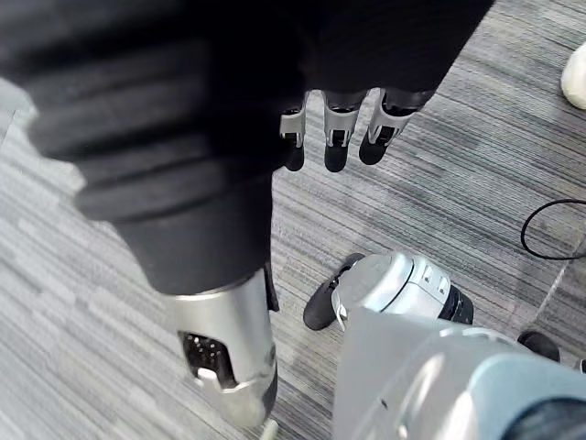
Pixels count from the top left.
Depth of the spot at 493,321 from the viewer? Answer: around 51.7 cm
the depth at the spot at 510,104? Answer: around 54.9 cm
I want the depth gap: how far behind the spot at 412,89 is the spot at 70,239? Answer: around 67.7 cm
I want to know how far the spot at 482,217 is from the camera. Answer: around 54.0 cm
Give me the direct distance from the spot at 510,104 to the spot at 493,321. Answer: around 42.6 cm
